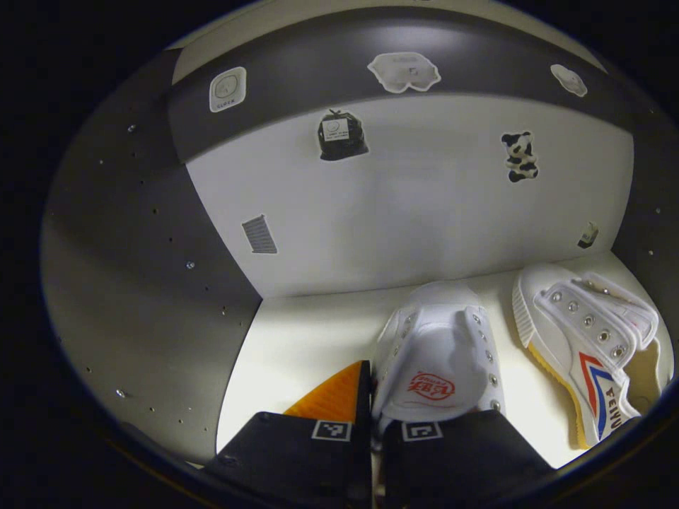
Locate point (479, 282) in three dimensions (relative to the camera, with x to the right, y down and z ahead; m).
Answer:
(0.147, 0.034, 0.204)

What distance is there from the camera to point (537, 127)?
0.097 meters

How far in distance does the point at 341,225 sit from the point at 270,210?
0.067 m

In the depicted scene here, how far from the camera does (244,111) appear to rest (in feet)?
0.444

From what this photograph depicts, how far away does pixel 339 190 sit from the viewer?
17.4 centimetres

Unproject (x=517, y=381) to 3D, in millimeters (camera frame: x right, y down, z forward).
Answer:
(131, 113, 106)

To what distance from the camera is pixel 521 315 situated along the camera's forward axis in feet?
0.438

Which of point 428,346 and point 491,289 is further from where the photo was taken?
point 491,289

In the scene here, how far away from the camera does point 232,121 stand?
0.141 m

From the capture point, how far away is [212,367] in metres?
0.164

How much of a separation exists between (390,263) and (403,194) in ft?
0.265

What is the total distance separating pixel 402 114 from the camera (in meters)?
0.125

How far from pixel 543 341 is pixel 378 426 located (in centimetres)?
13.7

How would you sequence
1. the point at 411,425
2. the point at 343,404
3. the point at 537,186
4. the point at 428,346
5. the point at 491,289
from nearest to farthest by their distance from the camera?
the point at 411,425
the point at 343,404
the point at 428,346
the point at 537,186
the point at 491,289

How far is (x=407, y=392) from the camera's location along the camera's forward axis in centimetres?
8.4

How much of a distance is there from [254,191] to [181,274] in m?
0.105

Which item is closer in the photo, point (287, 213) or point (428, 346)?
point (428, 346)
